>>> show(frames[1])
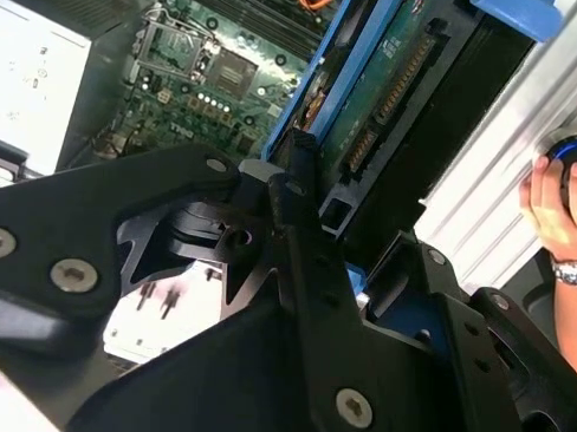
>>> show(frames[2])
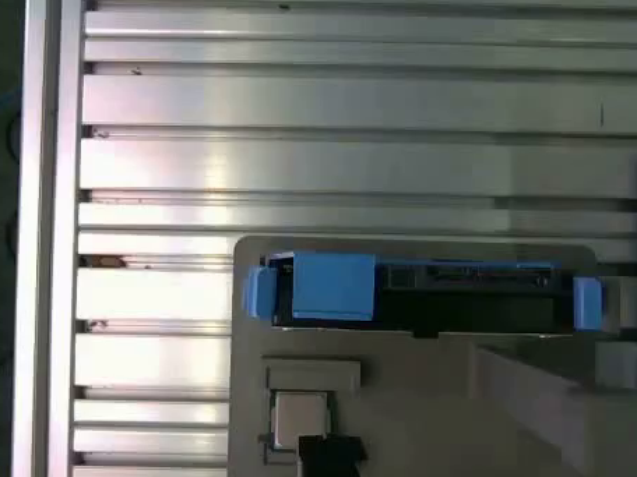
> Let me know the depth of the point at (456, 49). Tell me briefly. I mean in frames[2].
35.0 cm from the camera.
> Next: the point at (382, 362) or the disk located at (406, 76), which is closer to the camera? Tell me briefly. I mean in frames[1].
Should be the point at (382, 362).
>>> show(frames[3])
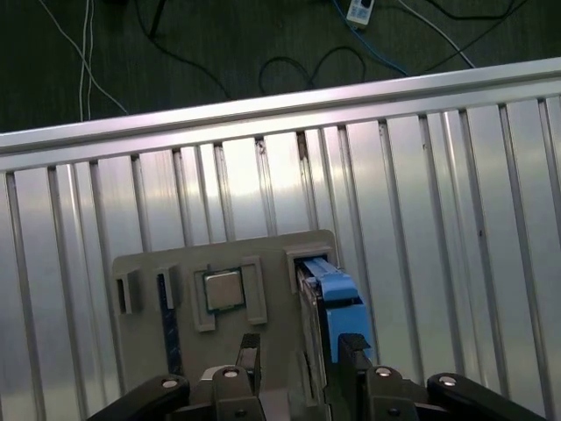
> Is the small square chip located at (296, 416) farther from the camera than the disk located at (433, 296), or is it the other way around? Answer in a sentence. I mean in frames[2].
The small square chip is deeper.
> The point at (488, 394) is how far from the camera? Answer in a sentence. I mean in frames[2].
The depth is 31.5 cm.
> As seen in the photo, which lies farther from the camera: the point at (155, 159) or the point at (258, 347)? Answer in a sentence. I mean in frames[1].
That would be the point at (155, 159).
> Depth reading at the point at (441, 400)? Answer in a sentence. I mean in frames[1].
I'd say 8.0 cm.
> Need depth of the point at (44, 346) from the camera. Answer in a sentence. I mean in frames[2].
It's 33.0 cm away.
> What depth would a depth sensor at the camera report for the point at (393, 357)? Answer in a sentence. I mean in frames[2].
The camera is 32.7 cm from the point at (393, 357).
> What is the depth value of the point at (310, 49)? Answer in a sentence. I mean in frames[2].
It's roughly 34.6 cm from the lens.
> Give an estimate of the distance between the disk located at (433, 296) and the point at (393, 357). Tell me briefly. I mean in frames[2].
Approximately 15.3 cm.
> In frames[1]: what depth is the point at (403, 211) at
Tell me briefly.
13.1 cm, roughly.
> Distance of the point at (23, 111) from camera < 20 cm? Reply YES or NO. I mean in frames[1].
NO.
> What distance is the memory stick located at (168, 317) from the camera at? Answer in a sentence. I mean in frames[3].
I'd estimate 30.4 cm.
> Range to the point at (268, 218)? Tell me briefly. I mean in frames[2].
33.8 cm or so.
